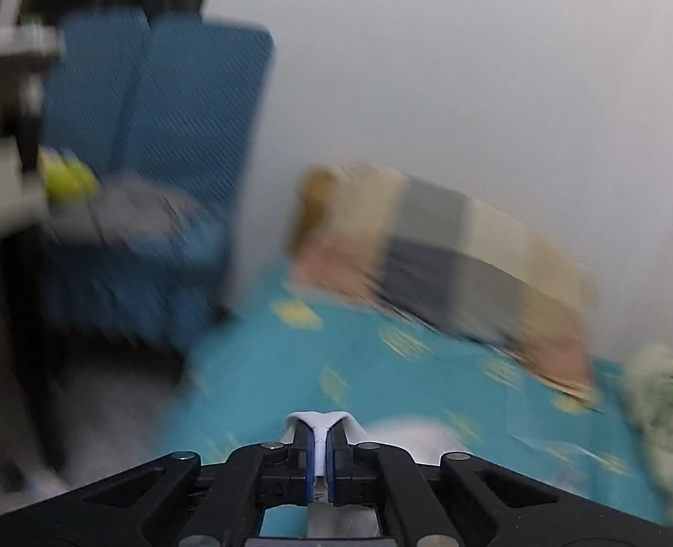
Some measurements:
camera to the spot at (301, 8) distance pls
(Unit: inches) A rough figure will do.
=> about 37 in
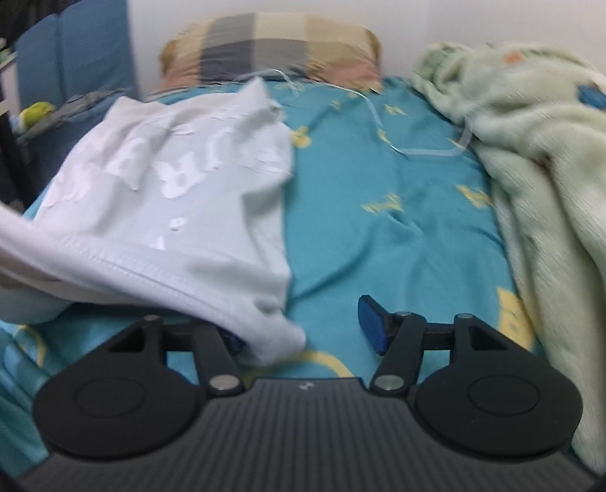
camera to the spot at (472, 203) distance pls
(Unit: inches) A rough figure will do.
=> about 12 in
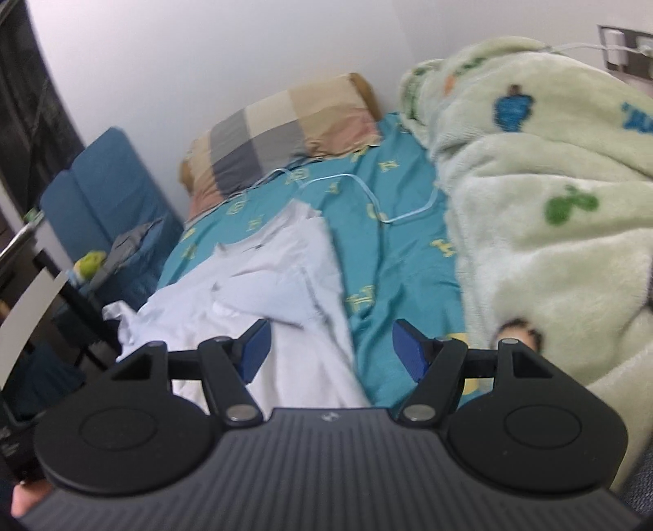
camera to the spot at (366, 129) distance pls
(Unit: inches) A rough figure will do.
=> about 35 in
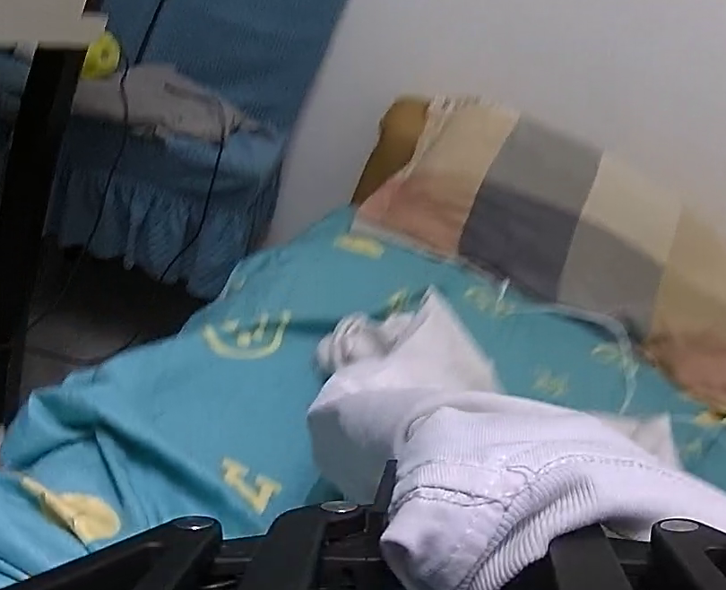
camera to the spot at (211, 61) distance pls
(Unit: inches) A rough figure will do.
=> about 51 in
